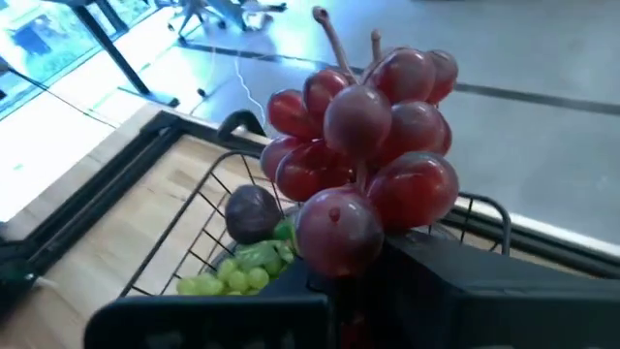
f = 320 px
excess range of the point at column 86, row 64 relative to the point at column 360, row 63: 0.87 metres
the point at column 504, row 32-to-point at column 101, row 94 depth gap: 0.57 metres
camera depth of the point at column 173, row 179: 0.52 metres
